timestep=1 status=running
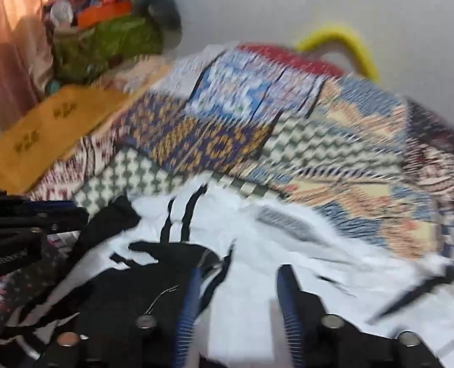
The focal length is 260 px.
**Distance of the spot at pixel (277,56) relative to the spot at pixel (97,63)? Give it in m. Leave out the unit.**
1.083

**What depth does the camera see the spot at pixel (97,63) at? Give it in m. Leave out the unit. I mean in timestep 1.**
1.165

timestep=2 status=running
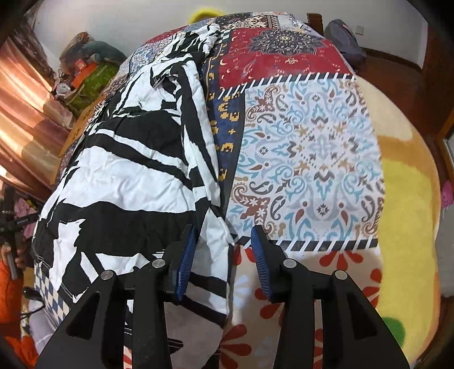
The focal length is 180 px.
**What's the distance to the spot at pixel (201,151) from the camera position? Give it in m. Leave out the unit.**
0.150

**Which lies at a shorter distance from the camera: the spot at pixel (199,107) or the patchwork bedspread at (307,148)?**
patchwork bedspread at (307,148)

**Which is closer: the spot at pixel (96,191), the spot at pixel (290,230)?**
spot at pixel (290,230)

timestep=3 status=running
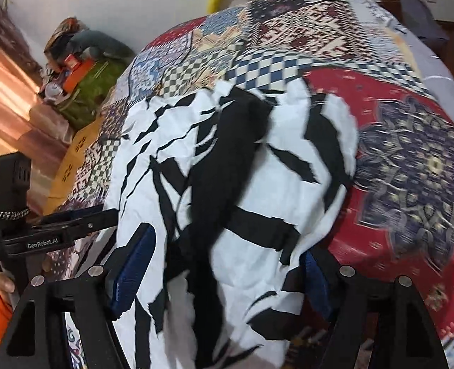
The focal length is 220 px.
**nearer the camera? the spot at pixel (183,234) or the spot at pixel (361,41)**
spot at pixel (183,234)

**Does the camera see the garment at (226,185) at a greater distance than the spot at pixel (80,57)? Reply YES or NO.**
NO

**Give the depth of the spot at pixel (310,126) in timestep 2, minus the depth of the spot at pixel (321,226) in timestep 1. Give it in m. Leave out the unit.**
-0.062

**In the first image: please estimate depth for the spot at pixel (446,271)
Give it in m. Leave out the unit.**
0.141

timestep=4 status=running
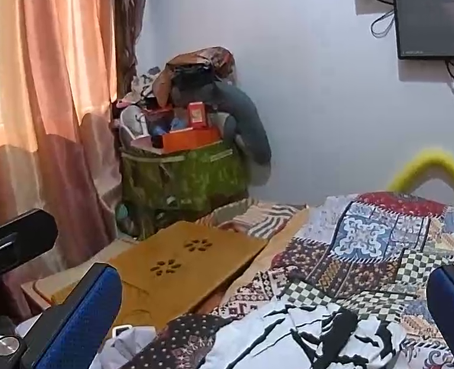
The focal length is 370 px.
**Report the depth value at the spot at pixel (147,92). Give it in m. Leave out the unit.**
2.036

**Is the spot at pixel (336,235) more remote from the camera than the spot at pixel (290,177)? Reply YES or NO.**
NO

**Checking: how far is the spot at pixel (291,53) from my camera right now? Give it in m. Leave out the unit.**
1.724

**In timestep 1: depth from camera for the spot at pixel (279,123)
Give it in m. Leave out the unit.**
0.376

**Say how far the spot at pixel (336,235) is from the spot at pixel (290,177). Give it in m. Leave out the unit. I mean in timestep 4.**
1.091

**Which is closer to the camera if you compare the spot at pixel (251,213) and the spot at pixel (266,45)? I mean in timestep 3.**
spot at pixel (251,213)

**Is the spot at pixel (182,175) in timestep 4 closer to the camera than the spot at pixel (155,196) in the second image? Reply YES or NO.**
NO

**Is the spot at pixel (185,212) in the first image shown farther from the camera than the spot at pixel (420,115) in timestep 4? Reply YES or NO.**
NO

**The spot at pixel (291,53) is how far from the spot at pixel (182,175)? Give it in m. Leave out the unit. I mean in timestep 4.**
0.810

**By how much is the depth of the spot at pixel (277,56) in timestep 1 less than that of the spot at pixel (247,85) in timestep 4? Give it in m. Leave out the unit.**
1.410

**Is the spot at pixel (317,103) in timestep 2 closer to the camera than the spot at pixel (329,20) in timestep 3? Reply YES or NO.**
YES

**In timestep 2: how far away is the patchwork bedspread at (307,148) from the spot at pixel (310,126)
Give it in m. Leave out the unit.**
0.022

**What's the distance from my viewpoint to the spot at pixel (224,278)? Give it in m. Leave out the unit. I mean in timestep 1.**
0.169

